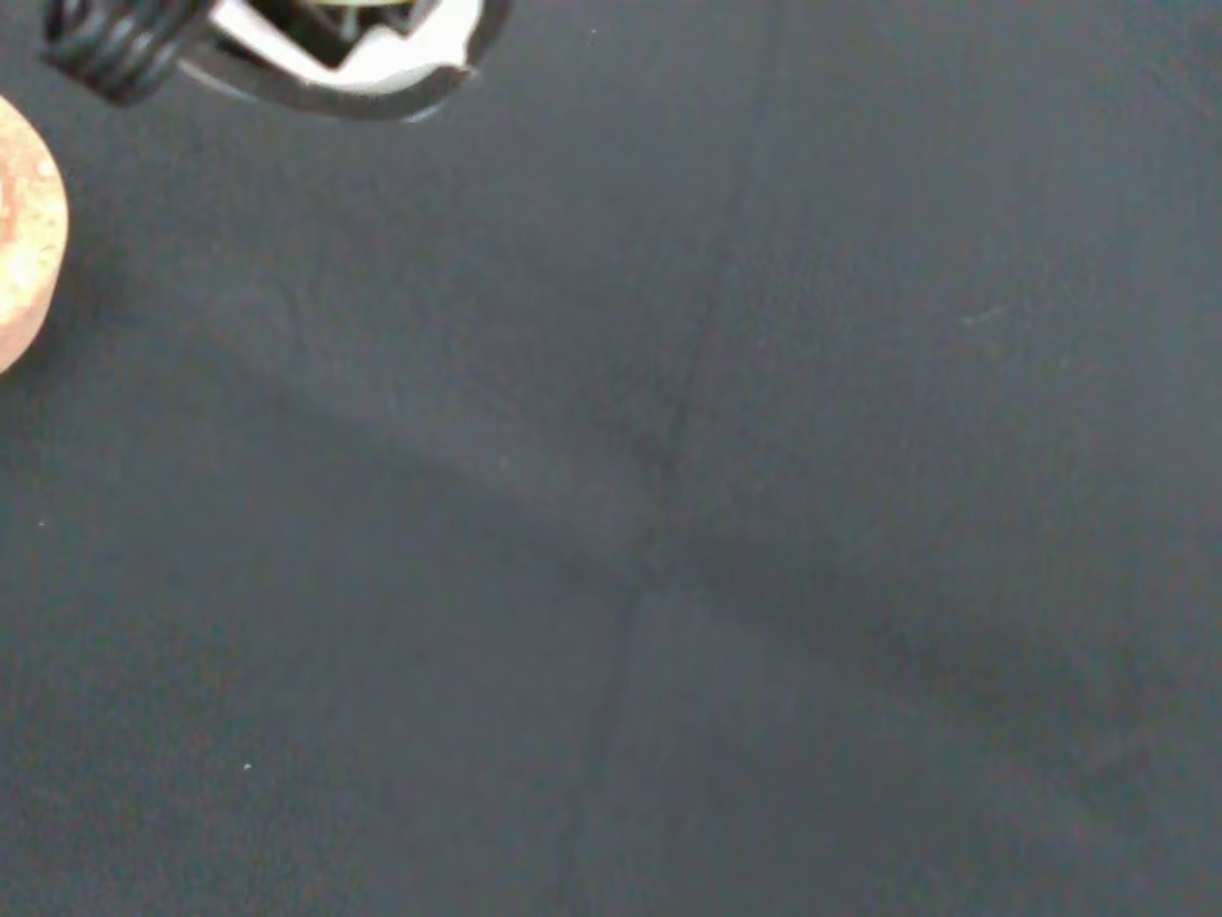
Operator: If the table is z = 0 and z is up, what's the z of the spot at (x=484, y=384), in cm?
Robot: 0.0 centimeters.
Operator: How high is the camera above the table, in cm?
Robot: 29.3 centimeters.
